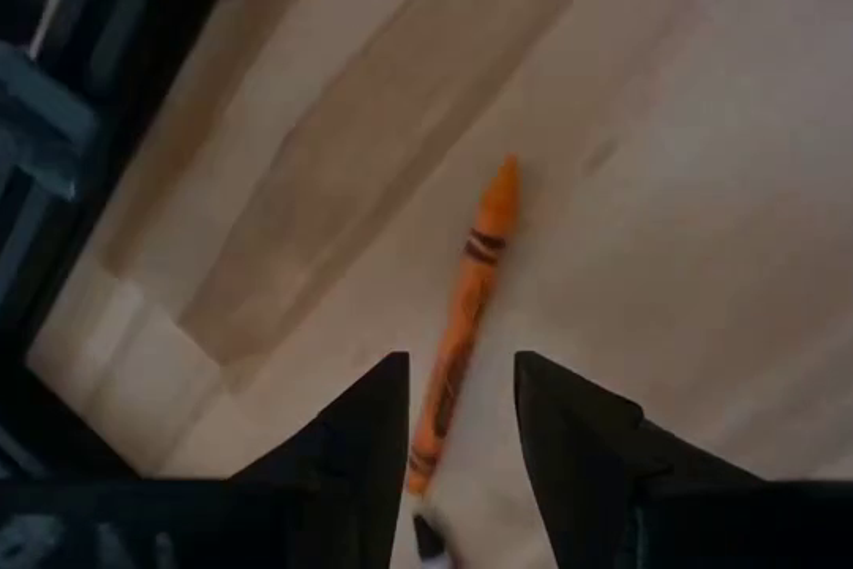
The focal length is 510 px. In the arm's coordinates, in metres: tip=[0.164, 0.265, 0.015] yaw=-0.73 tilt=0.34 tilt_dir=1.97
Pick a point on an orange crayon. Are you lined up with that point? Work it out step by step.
Orange crayon: at (465, 318)
Where the gripper would land: (490, 349)
Error right in the image ~ -0.006 m
Error up in the image ~ 0.008 m
Image right, in the arm's axes = (cos(yaw), sin(yaw)) = (cos(-0.73), sin(-0.73)) = (0.745, -0.667)
Image up, in the arm's axes = (-sin(yaw), cos(yaw)) = (0.667, 0.745)
Move = error right * image right + error up * image up = -0.006 * (0.745, -0.667) + 0.008 * (0.667, 0.745) = (0.001, 0.010) m
New position = tip + move = (0.164, 0.265) + (0.001, 0.010) = (0.165, 0.275) m
Distance to move = sqrt(0.001**2 + 0.010**2) = 0.010 m
Lined up (within 0.02 m)? 0.010 < 0.02, so yes
